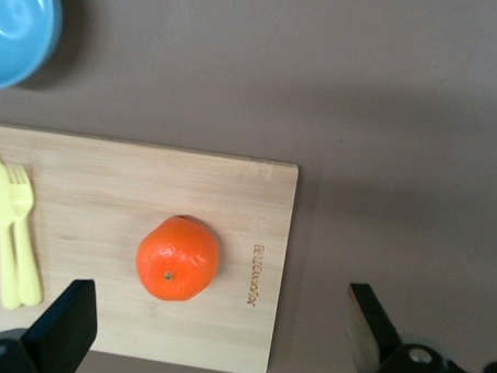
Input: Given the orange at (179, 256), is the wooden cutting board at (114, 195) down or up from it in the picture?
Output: up
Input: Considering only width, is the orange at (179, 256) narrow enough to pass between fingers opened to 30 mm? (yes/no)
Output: no
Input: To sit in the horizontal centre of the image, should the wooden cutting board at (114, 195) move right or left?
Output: right
